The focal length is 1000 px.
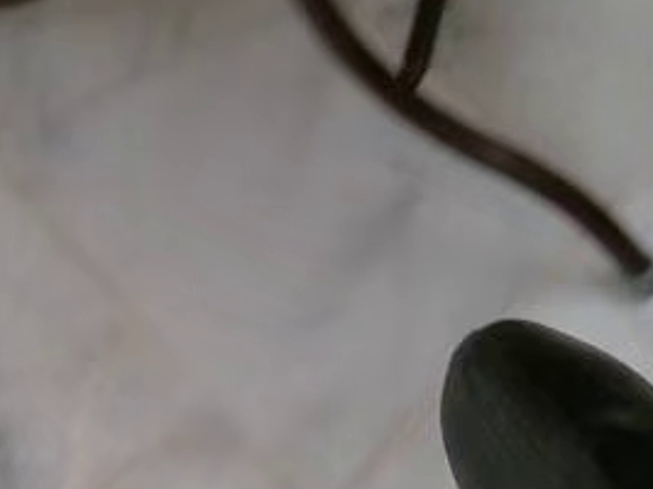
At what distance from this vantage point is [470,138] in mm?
633

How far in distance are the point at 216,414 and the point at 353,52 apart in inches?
10.19

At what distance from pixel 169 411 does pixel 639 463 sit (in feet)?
2.033

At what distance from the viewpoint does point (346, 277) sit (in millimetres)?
717

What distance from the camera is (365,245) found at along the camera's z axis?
72.8cm

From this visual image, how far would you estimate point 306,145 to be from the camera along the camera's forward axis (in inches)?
29.98

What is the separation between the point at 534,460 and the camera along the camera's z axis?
0.087 metres

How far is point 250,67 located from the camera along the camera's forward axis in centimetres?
78.6

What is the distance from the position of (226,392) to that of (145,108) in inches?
9.15

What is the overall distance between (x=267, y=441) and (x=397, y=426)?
8.7 cm

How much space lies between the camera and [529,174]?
2.113 ft

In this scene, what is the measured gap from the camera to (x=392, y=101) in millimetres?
609

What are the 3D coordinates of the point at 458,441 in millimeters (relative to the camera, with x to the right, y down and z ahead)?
(13, 20, 105)

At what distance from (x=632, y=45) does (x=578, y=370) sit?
797 millimetres

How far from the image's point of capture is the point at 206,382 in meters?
0.682

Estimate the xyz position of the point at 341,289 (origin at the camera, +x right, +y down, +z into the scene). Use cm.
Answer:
(0.8, 3.3, 71.3)

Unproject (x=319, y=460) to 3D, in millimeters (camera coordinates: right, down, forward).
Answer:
(-6, 146, 668)

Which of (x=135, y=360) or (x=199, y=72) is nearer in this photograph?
(x=135, y=360)

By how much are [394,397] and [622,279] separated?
0.180 meters
